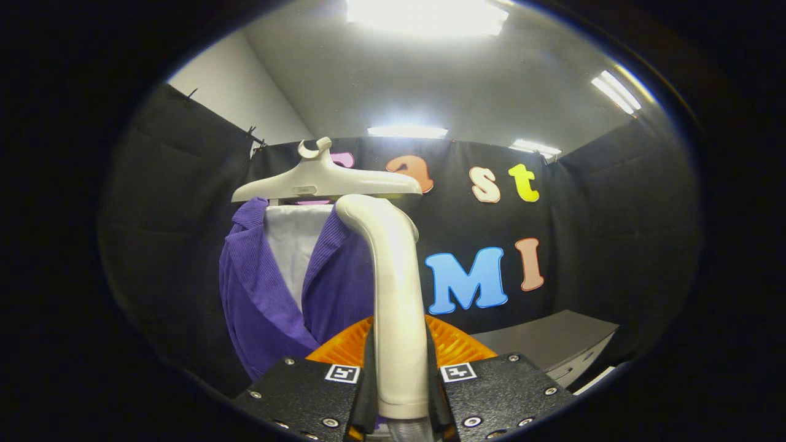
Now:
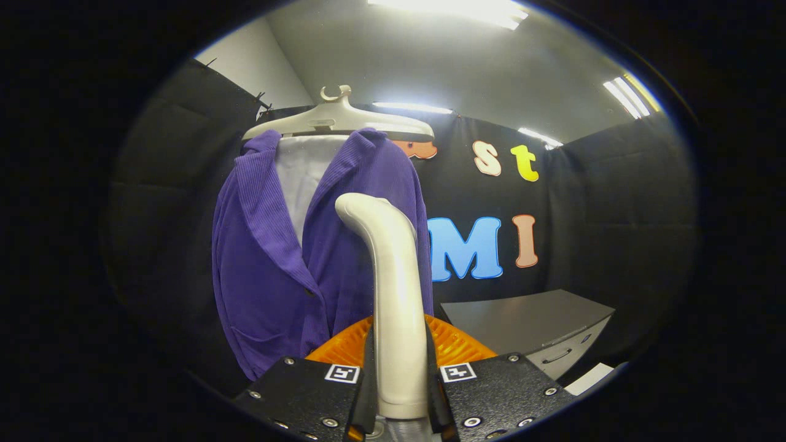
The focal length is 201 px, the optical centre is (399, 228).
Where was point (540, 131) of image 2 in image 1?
[539, 144]
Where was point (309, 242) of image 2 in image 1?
[309, 312]
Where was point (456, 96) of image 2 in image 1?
[449, 119]
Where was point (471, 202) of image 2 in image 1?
[472, 233]
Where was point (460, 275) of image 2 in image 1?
[465, 306]
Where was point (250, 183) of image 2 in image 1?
[244, 263]
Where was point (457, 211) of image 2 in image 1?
[458, 244]
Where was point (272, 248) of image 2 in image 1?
[277, 319]
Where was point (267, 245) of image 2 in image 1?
[272, 317]
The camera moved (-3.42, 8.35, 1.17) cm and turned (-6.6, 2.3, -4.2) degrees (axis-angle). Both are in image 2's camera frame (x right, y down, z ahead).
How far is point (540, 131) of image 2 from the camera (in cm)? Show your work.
Same point in image 1: (539, 144)
Lens distortion: too large to triangulate
Depth ~ 231.4 cm
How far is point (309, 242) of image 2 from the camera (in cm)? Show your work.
Same point in image 1: (309, 312)
Lens distortion: too large to triangulate
Depth ~ 25.0 cm
